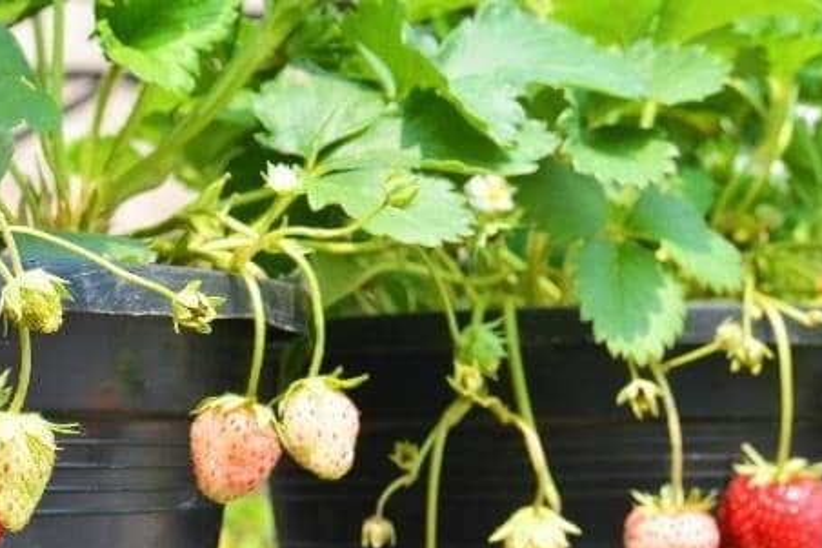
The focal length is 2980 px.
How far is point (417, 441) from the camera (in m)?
0.875
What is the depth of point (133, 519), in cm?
72.6
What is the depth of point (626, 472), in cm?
85.2
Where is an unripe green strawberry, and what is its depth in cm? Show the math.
Position in the image: (13, 461)
Opposite edges: (10, 414), (17, 530)
Span in the image = √((17 − 10)² + (530 − 414)²) = 116 px
True span ≈ 2.4 cm
Depth = focal length × true span ÷ span in the image = 2980 × 2.4 ÷ 116 = 61.7 cm
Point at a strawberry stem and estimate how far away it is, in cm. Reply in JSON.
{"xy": [433, 507], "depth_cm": 83.2}
